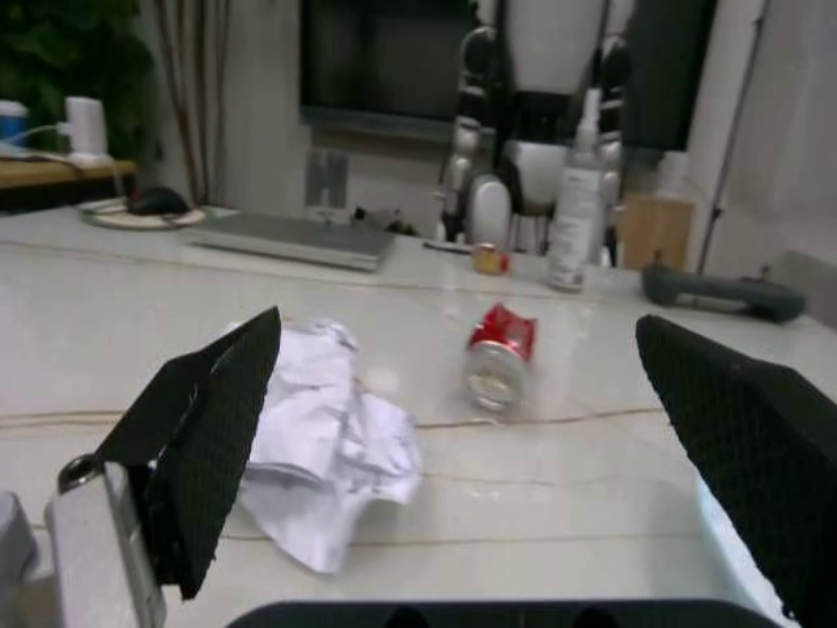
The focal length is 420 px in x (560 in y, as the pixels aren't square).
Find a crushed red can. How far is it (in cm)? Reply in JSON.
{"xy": [501, 346], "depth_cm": 31.4}
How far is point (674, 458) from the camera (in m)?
0.32
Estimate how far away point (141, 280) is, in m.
0.51
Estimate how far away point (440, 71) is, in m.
2.12
